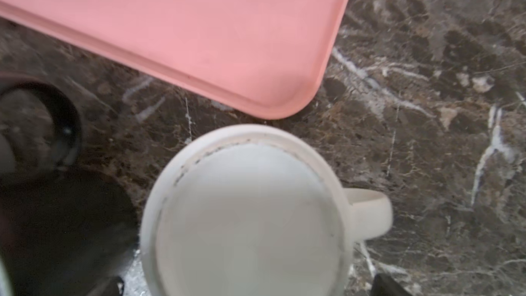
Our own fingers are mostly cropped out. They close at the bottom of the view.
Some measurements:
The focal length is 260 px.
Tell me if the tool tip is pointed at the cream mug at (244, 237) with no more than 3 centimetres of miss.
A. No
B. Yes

B.

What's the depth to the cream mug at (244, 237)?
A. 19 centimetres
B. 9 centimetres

B.

